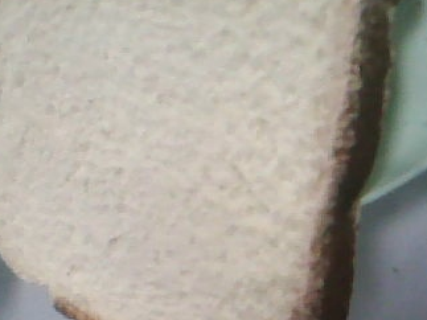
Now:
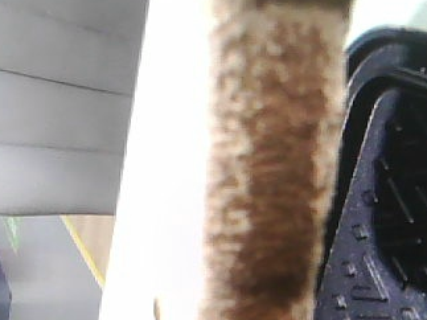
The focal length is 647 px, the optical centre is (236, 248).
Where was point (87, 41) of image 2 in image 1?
out of view
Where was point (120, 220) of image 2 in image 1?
out of view
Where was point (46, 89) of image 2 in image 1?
out of view
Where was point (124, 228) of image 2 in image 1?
out of view
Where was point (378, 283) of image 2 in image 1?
out of view
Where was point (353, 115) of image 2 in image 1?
out of view
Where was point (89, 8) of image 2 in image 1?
out of view
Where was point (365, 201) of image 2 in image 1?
out of view
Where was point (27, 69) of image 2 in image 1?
out of view
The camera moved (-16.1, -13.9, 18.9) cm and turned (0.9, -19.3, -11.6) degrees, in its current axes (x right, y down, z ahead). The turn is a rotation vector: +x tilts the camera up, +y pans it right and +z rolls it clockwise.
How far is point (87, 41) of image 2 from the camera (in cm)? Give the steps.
Same point in image 1: out of view, so can't triangulate
Depth by eye ~ 117.8 cm
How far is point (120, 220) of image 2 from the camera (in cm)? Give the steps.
Same point in image 1: out of view, so can't triangulate
Depth by eye ~ 59.7 cm
